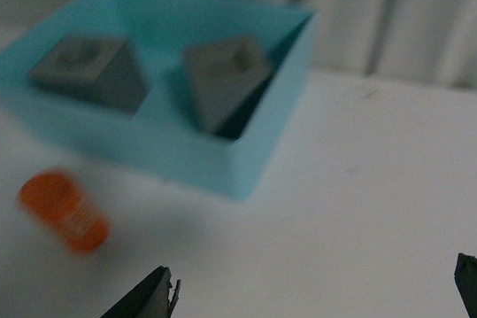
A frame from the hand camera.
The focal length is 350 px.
Prompt: For alignment with the orange cylinder, is a left correction of the hand required?
1) Yes
2) No
Response: 1

Prompt: How far in front of the tool tip does the orange cylinder sit along the gripper's pointing direction, ignoring sideways offset?
1) 7.6 inches
2) 14.6 inches
3) 28.3 inches
Response: 1

